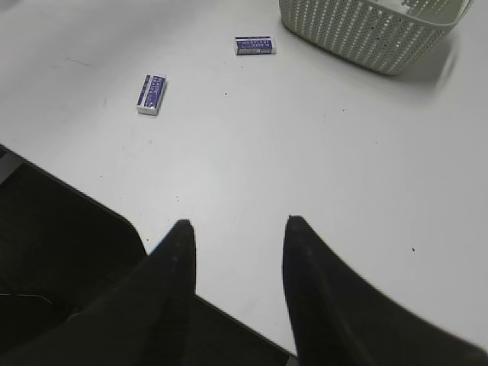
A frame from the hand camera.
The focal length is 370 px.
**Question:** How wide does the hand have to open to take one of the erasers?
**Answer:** approximately 0.9 in

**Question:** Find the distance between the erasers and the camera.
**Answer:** approximately 15.1 in

